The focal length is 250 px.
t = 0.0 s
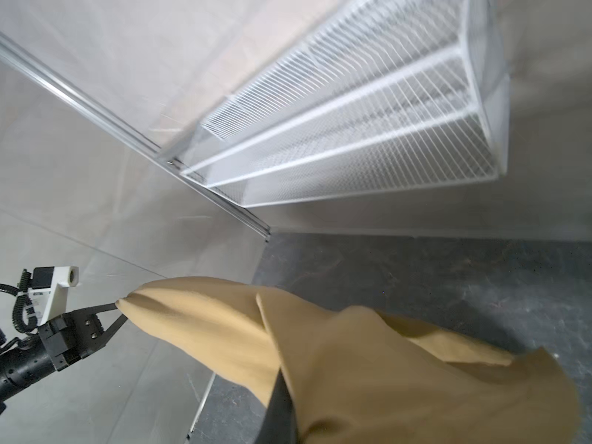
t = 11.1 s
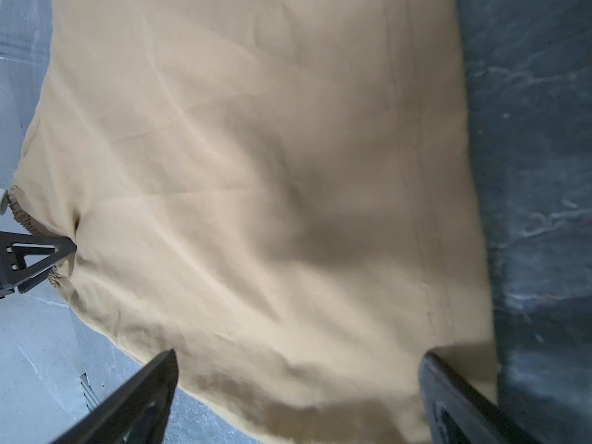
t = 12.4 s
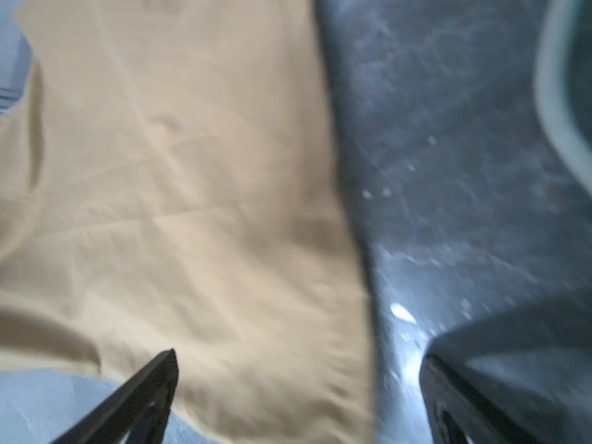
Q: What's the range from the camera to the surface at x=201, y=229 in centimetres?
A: about 14.2 centimeters
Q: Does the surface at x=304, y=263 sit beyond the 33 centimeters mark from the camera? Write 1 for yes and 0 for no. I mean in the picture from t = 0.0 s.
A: 1
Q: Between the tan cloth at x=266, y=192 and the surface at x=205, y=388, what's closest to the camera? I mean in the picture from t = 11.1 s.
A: the tan cloth at x=266, y=192
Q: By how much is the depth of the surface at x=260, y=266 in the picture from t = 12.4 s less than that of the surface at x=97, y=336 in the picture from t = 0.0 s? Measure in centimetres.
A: 25.9 centimeters
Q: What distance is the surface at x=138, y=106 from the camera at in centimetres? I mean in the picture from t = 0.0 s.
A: about 55.5 centimeters
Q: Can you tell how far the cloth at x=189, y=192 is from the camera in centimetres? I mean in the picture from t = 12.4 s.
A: about 14.2 centimeters
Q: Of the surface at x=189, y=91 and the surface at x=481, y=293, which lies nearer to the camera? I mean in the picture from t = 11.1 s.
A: the surface at x=481, y=293
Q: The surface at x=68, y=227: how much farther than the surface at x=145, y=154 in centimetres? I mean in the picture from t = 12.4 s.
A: about 7.8 centimeters
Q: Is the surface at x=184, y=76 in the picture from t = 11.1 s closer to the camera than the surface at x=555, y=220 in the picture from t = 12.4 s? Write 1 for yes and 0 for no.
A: 0
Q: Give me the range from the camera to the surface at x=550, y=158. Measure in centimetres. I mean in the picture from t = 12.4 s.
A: about 6.8 centimeters
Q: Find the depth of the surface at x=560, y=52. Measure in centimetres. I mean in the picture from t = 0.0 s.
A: about 21.5 centimeters
